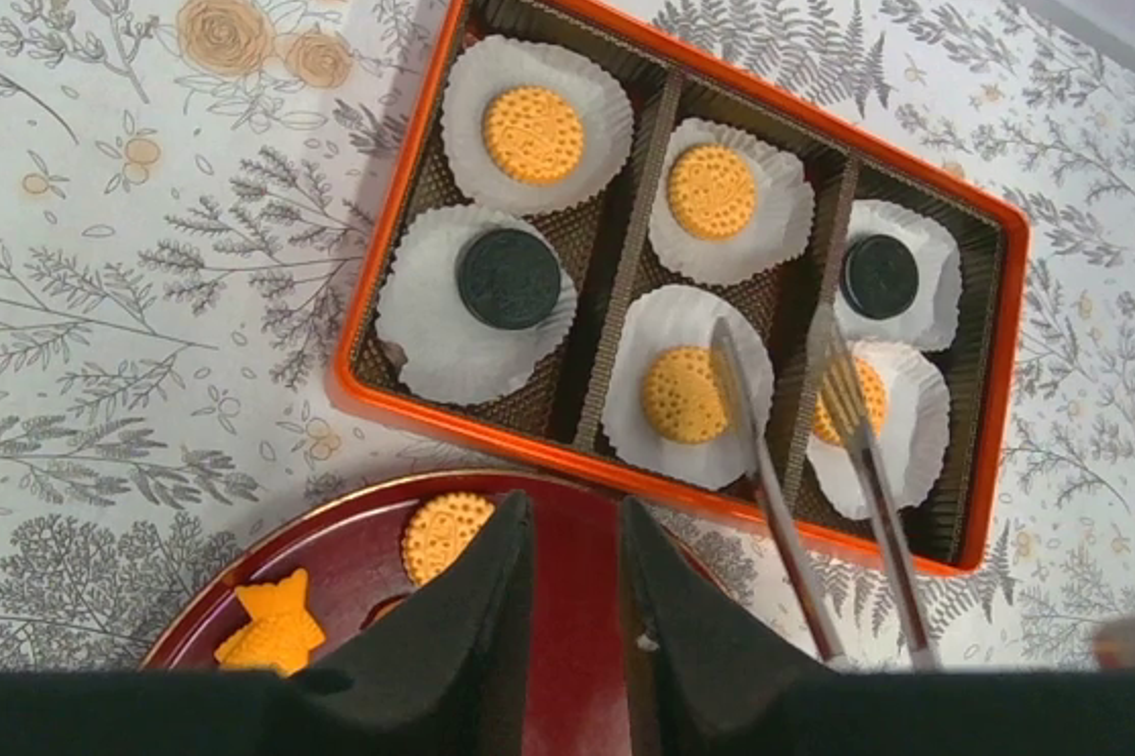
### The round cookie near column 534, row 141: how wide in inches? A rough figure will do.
roughly 2 inches

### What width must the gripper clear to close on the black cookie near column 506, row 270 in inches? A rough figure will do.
roughly 2 inches

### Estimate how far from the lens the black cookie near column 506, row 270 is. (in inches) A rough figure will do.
roughly 15 inches

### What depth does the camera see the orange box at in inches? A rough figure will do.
roughly 18 inches

